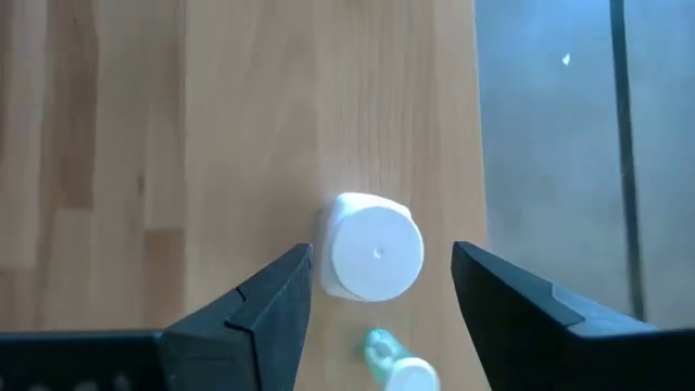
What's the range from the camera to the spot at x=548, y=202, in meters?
About 1.412 meters.
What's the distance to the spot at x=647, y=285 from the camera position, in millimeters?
About 1497 millimeters.
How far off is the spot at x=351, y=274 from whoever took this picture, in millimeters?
About 140 millimeters.
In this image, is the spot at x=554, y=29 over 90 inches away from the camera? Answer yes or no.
No.
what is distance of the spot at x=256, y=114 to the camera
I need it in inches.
About 8.6 inches.
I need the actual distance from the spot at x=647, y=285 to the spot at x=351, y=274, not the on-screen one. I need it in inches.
About 74.3 inches.
